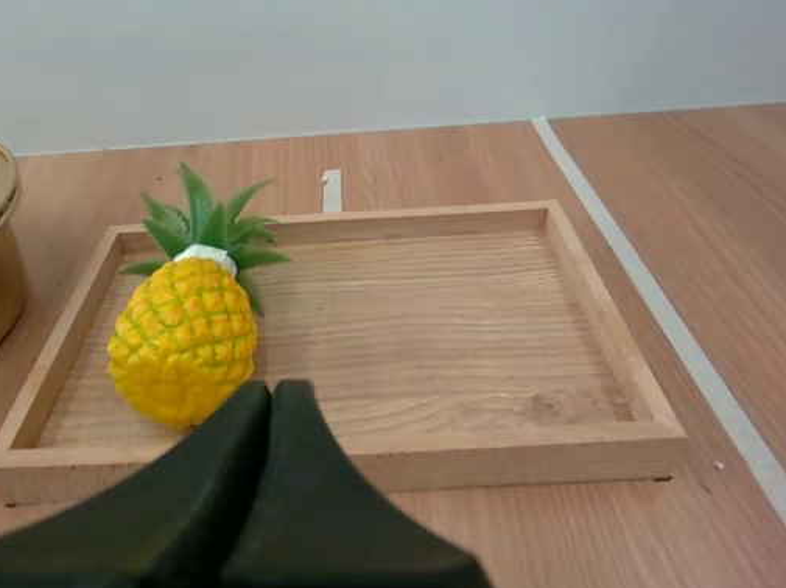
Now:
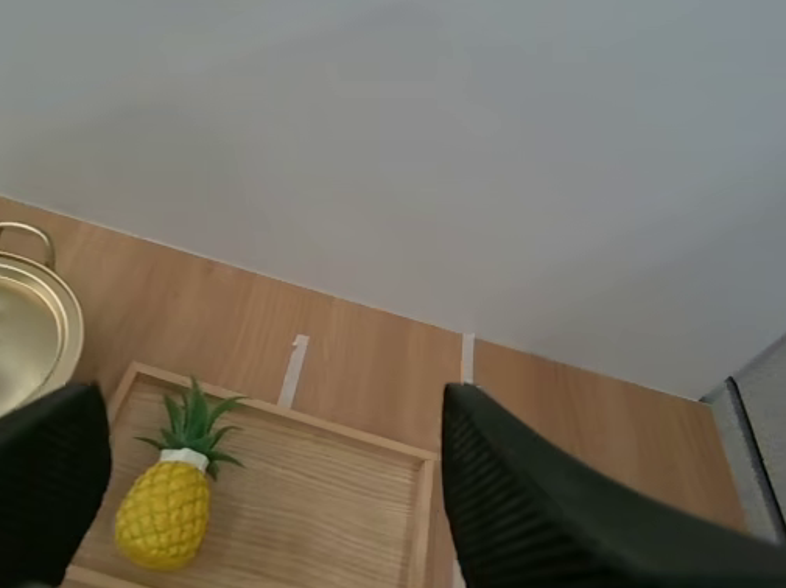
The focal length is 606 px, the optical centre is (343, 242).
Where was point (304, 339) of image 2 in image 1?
[334, 173]
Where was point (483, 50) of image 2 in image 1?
out of view
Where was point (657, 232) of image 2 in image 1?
out of view
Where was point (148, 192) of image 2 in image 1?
[87, 69]
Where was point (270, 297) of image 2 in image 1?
[276, 153]
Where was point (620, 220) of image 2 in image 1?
out of view
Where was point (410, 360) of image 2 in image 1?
[476, 156]
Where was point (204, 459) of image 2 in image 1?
[226, 257]
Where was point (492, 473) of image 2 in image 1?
on the gripper
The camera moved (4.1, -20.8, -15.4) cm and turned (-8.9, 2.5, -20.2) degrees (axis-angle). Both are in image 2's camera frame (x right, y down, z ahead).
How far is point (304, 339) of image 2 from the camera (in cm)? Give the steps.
In image 1: (334, 173)
Lens distortion: small
Without the rotation = (334, 173) rotated by (8.9, -2.5, 20.2) degrees = (349, 73)
Parallax in y = 73 - 339 = -266 px
Pixels from centre = 73 - 242 = -169 px
Depth = (focal length * move down - pixels from centre * move ahead) / parallax = (606 * (-20.8) - (-169) * (-15.4)) / (-266) = (-12604.8 - 2602.6) / (-266) = -15207.4 / (-266) = 57.2 cm
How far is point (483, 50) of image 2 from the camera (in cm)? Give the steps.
In image 1: out of view, so can't triangulate
Depth by eye ~ 41.0 cm
